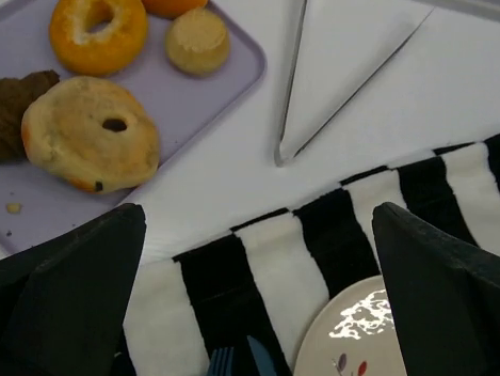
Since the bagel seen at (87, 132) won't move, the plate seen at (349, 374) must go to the left in the image to meet it.
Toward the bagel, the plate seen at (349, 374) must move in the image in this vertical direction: up.
